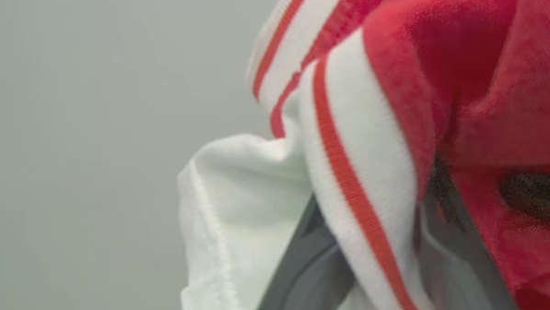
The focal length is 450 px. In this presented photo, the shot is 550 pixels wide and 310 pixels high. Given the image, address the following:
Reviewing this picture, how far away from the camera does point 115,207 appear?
0.652 metres

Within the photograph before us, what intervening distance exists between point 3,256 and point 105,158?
0.162 metres

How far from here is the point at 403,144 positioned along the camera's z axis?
0.255 feet

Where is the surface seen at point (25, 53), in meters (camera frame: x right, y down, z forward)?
(-0.258, -0.108, 0.550)

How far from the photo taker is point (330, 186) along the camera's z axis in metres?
0.081

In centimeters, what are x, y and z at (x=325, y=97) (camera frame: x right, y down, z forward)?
(0.9, -1.0, 8.2)

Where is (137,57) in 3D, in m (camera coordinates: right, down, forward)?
(-0.157, -0.116, 0.589)

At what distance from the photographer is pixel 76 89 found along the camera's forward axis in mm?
580

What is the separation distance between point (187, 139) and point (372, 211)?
1.916 feet

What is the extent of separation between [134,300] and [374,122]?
0.700m

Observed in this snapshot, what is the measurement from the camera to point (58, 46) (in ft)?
1.830

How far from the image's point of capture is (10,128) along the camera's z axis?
0.575 metres

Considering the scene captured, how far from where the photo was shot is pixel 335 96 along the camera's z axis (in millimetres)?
81

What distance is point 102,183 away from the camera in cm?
63.4

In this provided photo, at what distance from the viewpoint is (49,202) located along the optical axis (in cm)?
62.1
